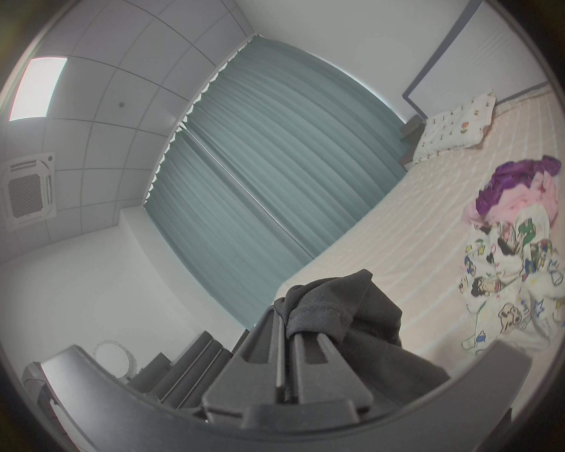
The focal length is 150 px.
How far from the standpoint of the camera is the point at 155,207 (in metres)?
2.126

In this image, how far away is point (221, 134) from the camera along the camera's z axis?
5.203 ft

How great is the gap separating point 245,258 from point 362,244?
143.2 cm

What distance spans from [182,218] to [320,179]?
196.3 cm

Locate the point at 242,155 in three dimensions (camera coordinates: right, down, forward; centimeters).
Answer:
(-44.0, -78.8, 157.6)

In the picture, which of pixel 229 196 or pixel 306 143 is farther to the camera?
pixel 229 196

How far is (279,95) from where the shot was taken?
4.405ft

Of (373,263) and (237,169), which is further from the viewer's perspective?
(237,169)

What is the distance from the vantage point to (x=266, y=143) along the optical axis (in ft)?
4.884

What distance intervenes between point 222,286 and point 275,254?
98.8 centimetres

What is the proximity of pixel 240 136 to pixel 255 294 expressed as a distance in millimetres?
1982

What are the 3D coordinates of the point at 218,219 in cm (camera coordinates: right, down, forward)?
(-79.7, -8.0, 182.4)

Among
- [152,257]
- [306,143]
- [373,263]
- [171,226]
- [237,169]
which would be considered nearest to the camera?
[373,263]

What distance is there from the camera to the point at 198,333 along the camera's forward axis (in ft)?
5.558

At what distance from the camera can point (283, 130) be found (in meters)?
1.418

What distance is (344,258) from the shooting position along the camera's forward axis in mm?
830

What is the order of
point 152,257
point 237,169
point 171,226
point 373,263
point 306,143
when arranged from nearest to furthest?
point 373,263
point 306,143
point 237,169
point 152,257
point 171,226

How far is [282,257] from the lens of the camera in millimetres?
1707

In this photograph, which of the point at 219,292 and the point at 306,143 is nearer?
the point at 306,143

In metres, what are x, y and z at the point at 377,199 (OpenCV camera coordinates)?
(0.930, -0.264, 1.334)

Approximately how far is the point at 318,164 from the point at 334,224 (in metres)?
0.608

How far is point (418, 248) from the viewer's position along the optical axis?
39.6 centimetres

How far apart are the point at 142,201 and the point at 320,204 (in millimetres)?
3010
